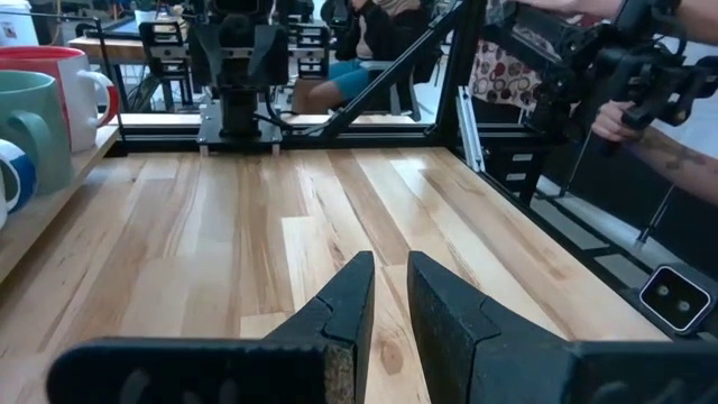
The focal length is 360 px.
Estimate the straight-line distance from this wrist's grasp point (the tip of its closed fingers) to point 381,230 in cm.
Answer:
31.1

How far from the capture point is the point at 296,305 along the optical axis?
0.309 metres

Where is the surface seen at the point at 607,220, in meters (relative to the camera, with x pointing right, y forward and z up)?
(1.529, 2.240, -0.095)

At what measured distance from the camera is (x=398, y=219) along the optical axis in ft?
1.463

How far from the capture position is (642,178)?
204.5 centimetres

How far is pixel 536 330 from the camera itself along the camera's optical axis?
0.062 metres

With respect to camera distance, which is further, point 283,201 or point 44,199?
point 283,201

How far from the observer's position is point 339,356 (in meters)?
0.038

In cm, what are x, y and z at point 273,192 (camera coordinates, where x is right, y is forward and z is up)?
(-11.5, 47.2, 1.7)

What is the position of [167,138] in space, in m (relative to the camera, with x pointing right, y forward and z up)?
(-0.293, 0.546, 0.101)

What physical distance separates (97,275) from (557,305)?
0.418m

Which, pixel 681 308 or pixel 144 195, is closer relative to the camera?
pixel 681 308

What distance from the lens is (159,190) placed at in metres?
0.451

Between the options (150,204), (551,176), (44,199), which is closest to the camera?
(44,199)

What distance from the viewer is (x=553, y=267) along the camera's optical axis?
0.389 m

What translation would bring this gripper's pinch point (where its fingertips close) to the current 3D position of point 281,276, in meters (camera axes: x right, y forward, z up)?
(-0.085, 0.230, -0.047)

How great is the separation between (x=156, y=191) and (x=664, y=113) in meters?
0.654

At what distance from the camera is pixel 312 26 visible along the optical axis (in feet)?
1.233

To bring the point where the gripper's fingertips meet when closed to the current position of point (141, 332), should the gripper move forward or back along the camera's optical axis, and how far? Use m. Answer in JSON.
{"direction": "forward", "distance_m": 0.162}

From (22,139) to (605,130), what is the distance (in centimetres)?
66.3

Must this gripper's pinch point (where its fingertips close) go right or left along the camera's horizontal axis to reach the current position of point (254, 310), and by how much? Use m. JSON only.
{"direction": "left", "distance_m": 0.099}

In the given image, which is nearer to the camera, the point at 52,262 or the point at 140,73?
the point at 52,262

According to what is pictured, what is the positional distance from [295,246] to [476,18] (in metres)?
0.449

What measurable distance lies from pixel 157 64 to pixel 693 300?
53.5 centimetres

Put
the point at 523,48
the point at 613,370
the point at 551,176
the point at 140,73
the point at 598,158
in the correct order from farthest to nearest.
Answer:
the point at 551,176
the point at 598,158
the point at 140,73
the point at 523,48
the point at 613,370

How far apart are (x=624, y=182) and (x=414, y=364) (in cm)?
242.7

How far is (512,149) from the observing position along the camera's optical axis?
0.701 meters
